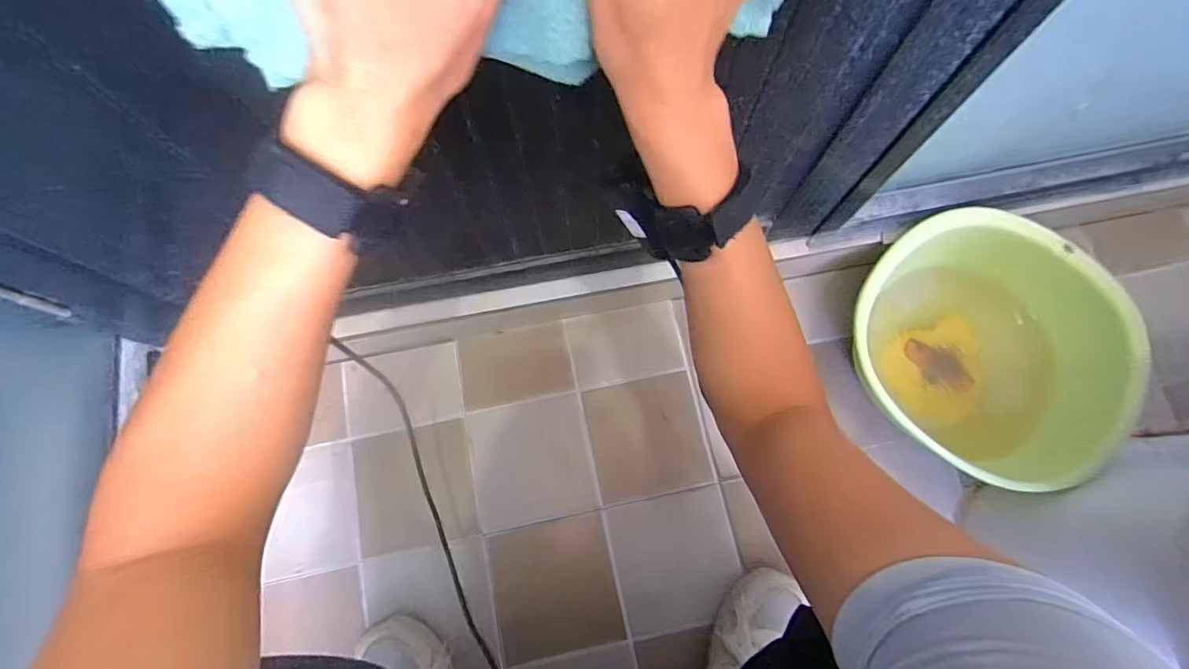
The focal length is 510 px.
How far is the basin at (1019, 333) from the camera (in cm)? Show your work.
Opposite edges: (852, 349), (1150, 349)
True size: about 35.4 cm
Apparent size = 1150 - 852 = 298 px
Depth = focal length * true size / apparent size = 510 * 35.4 / 298 = 60.6 cm
